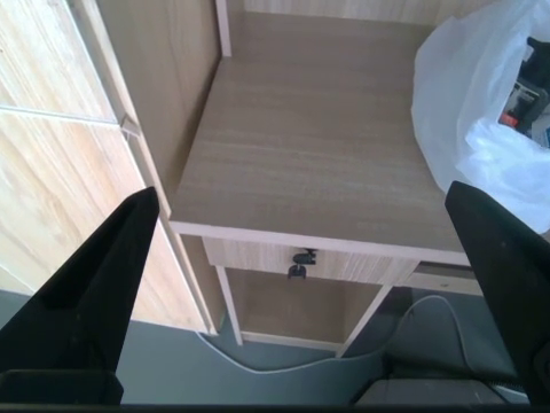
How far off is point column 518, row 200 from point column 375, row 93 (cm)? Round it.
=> 27
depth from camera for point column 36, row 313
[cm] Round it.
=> 8
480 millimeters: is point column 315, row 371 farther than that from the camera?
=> Yes
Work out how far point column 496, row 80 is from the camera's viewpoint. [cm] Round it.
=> 36
